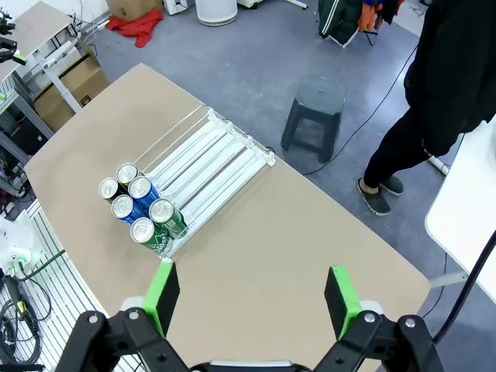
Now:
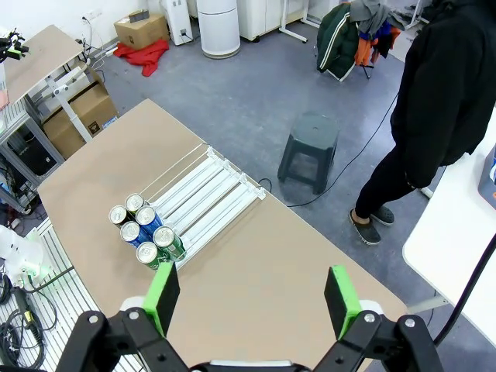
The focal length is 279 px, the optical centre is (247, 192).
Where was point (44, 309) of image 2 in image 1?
[38, 298]
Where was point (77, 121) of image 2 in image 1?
[68, 95]
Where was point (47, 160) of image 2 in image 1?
[39, 138]
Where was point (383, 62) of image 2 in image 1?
[387, 28]
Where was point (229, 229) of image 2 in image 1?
[236, 199]
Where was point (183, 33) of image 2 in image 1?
[177, 2]
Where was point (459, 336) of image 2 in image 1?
[470, 312]
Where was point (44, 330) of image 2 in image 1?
[39, 320]
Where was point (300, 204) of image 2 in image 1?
[305, 173]
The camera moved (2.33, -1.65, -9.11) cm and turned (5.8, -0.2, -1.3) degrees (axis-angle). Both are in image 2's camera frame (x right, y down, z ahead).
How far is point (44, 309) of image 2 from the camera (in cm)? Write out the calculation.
Same point in image 1: (38, 298)
Lens distortion: too large to triangulate
Depth ≈ 77.3 cm
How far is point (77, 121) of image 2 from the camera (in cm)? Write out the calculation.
Same point in image 1: (68, 95)
Lens distortion: too large to triangulate
Depth ≈ 172.6 cm
